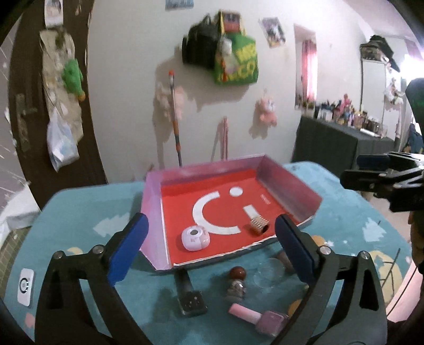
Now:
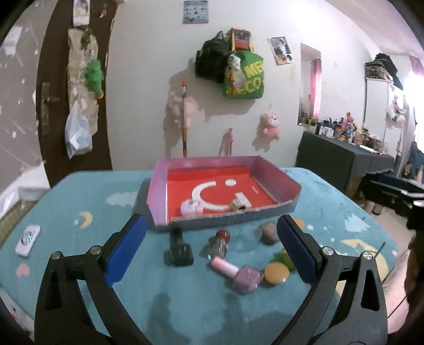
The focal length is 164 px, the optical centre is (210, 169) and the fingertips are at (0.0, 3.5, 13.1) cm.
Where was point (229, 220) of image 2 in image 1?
[242, 252]
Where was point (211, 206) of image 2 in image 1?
[217, 229]
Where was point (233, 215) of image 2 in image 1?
[247, 248]
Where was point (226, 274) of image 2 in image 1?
[247, 321]
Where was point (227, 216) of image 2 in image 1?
[241, 250]
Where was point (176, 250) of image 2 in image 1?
[186, 302]
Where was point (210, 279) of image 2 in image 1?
[229, 328]
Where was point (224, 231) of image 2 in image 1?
[238, 268]
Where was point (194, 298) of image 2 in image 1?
out of view
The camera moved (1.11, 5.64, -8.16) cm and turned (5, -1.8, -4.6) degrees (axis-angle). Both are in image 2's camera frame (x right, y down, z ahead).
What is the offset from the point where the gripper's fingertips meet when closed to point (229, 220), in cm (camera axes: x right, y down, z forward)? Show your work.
In image 1: (242, 252)
Lens distortion: too large to triangulate
Depth ≈ 29.6 cm
Right of the camera ≈ 3.5 cm
Down from the camera ≈ 9.7 cm
Offset = (right, down, depth) - fingertips = (3.5, 9.7, 29.6) - (0.0, 3.5, 13.1) = (3.5, 6.2, 16.5) cm
Between the fingers? no
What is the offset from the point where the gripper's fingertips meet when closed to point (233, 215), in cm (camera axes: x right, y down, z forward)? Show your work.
In image 1: (247, 248)
Lens distortion: too large to triangulate
Depth ≈ 28.6 cm
Right of the camera ≈ 4.1 cm
Down from the camera ≈ 8.3 cm
Offset = (right, down, depth) - fingertips = (4.1, 8.3, 28.6) - (0.0, 3.5, 13.1) = (4.1, 4.8, 15.5) cm
Between the fingers? no
